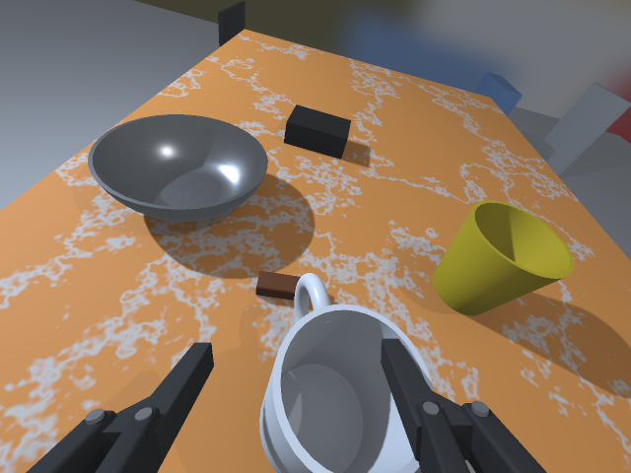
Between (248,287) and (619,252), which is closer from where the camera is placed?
(248,287)

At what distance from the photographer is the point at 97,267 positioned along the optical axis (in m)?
0.21

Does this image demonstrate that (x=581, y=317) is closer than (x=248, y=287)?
No

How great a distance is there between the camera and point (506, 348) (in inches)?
9.16

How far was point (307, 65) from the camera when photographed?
605mm

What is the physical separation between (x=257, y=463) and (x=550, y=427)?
8.06 inches

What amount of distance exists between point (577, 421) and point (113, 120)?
2.50 m

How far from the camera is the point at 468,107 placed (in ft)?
2.11

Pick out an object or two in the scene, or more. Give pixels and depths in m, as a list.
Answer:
- block (316, 131): 0.355 m
- mug (334, 391): 0.179 m
- cup (491, 273): 0.199 m
- bowl (178, 166): 0.291 m
- plug (276, 285): 0.212 m

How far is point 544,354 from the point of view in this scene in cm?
23.7

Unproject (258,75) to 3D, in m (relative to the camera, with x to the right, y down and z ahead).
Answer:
(-0.105, -0.299, 0.512)

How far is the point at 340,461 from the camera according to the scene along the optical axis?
6.14 inches

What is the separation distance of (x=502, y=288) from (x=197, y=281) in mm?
229

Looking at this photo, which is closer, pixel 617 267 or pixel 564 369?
pixel 564 369

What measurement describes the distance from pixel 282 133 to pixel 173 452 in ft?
1.17

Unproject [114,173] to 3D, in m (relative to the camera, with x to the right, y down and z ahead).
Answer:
(-0.173, -0.054, 0.238)

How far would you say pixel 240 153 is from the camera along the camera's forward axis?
29.5 cm

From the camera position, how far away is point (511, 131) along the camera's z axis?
1.953 ft
